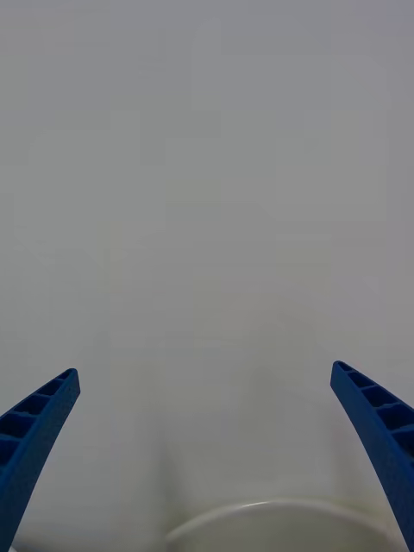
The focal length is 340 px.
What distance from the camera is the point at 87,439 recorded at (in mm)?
222

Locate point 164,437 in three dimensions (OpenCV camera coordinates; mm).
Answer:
(-27, 104, 217)

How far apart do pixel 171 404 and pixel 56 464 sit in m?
0.087

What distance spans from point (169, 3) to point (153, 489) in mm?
350

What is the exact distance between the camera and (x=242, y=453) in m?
0.213

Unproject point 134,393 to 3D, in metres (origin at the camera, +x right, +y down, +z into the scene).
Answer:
(-0.047, 0.077, 0.222)

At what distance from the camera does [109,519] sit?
22.0cm

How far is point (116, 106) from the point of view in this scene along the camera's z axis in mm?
253

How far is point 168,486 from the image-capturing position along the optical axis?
215 mm

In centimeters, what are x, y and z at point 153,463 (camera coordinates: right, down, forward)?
(-3.3, 12.1, 21.7)

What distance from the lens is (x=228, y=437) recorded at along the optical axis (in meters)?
0.215

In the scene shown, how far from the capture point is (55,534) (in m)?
0.225

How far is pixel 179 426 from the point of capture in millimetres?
217

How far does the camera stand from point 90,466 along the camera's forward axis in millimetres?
219

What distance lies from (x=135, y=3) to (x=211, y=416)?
312 millimetres

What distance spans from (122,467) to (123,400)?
43 mm

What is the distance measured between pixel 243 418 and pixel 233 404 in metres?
0.011
